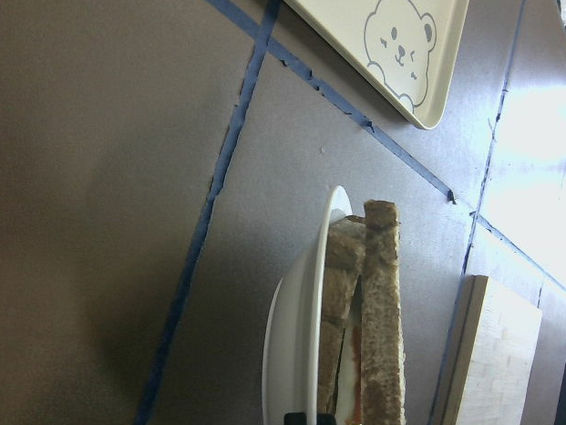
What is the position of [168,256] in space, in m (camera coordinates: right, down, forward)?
(-0.062, 0.024, 0.227)

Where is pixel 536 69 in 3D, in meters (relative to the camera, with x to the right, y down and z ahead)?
(0.387, -0.218, 0.648)

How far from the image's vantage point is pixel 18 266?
0.177m

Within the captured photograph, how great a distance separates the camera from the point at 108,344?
209 millimetres

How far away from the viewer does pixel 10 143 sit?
171 millimetres

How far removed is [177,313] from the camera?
0.235 m

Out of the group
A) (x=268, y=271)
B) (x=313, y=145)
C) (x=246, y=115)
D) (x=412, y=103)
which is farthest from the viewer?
(x=412, y=103)

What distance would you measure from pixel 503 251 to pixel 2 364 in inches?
24.90

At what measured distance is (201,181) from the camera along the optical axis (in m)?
0.239

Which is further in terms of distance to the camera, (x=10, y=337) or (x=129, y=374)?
(x=129, y=374)

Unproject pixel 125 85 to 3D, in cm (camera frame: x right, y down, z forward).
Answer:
(-7.5, -6.1, 20.2)

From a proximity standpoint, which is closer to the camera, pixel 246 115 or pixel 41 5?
pixel 41 5

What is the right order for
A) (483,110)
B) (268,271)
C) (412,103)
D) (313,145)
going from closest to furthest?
(268,271), (313,145), (412,103), (483,110)

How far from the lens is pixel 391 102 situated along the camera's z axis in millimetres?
355

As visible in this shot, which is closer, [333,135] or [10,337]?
[10,337]

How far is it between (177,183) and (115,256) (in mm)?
49

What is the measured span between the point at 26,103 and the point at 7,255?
63 mm

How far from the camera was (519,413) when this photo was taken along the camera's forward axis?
74.9 cm

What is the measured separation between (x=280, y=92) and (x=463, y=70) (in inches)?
11.37

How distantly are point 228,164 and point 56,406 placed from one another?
0.490 ft

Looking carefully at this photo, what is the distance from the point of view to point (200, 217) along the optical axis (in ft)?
0.787

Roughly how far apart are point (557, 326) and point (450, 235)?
2.183ft

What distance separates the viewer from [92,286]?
200 mm
